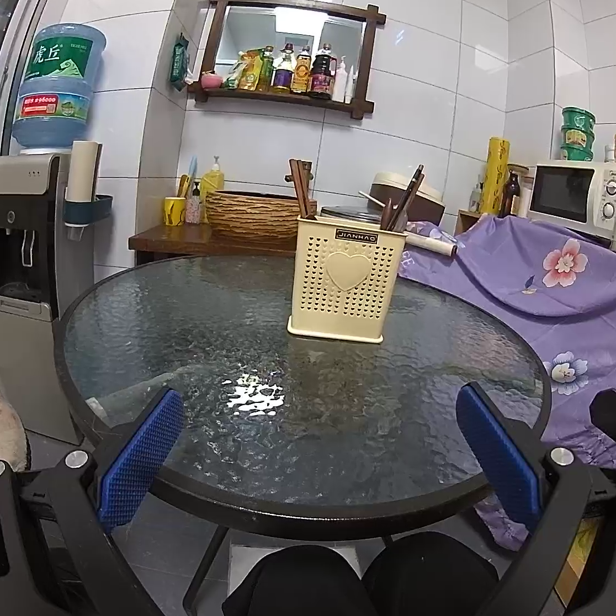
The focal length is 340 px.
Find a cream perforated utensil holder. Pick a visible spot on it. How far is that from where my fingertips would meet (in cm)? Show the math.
Where the fingertips would meet: pixel (320, 377), depth ~ 13.1 cm
Cream perforated utensil holder: pixel (346, 283), depth ~ 43.6 cm
Forward = object depth - fingertip depth = 43.6 - 13.1 = 30.5 cm
Right of the fingertips ~ 3.2 cm
Down from the fingertips ~ -4.3 cm
Distance = sqrt(forward**2 + right**2 + down**2) = sqrt(30.5**2 + 3.2**2 + (-4.3)**2) = 31.0 cm
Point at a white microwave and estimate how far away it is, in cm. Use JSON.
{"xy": [584, 191], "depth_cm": 81.8}
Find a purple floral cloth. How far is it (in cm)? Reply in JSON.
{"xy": [592, 293], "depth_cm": 66.5}
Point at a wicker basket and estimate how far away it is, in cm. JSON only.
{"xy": [247, 213], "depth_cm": 97.0}
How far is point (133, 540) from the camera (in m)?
0.626
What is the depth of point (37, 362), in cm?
75.4
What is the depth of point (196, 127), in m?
1.240
